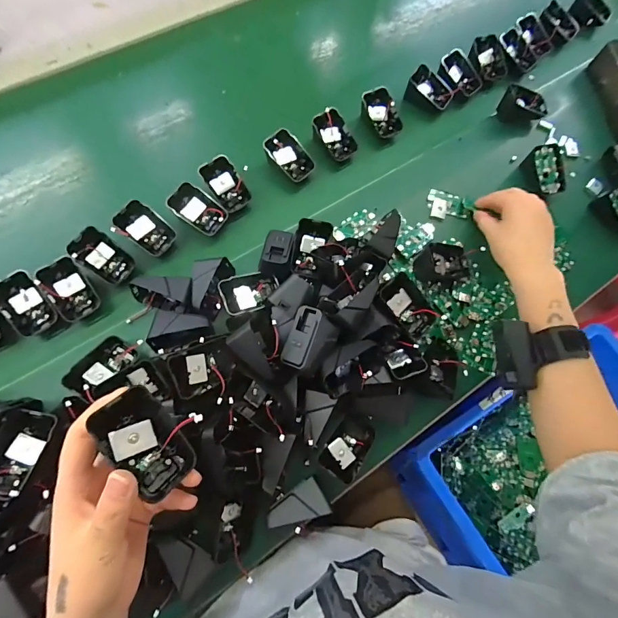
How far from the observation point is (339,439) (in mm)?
420

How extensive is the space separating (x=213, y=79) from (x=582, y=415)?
695mm

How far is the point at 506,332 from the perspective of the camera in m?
0.390

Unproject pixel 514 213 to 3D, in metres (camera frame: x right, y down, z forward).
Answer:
(0.244, -0.114, 0.445)

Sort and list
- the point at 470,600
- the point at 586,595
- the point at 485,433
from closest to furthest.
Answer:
1. the point at 586,595
2. the point at 470,600
3. the point at 485,433

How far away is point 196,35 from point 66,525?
668mm

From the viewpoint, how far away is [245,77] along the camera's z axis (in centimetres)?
63.5

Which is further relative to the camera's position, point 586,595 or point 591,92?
point 591,92

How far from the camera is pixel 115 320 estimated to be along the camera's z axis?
0.460m

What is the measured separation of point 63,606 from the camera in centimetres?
23.1

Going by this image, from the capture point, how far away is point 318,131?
527 mm

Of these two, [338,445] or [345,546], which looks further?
[338,445]

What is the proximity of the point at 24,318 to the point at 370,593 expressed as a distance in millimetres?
436

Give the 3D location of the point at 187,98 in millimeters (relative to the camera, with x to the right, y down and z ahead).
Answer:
(-204, -355, 629)

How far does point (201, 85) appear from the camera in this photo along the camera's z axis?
2.050 ft

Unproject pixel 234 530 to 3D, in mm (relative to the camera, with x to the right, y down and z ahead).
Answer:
(-76, 227, 393)

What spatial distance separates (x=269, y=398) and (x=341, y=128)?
39.0cm

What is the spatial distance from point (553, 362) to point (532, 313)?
55mm

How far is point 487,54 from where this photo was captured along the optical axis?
599 millimetres

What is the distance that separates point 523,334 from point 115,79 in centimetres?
67.1

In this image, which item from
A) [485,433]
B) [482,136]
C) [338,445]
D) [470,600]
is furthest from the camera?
[485,433]

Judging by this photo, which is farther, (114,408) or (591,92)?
(591,92)

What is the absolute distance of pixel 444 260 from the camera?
0.487m
